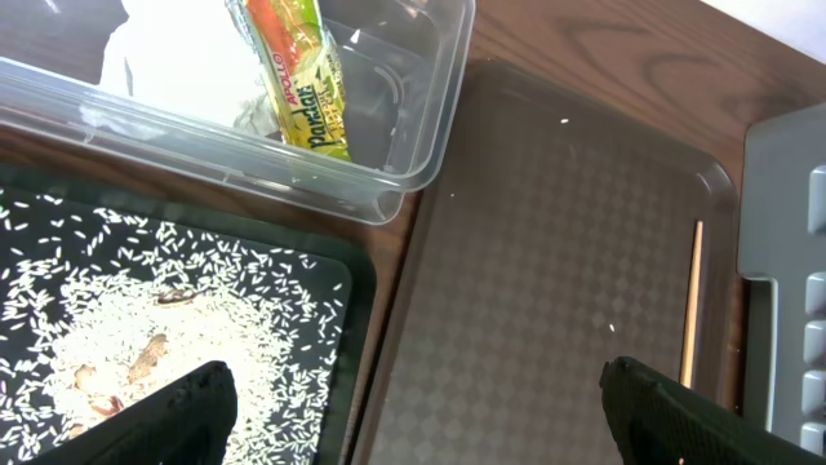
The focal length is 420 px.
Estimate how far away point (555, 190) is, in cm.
35.5
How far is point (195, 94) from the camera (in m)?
0.274
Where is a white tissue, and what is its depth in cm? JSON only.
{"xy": [182, 63], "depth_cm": 27.2}
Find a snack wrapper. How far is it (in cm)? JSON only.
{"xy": [279, 25], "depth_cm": 25.6}
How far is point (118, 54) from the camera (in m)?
0.265
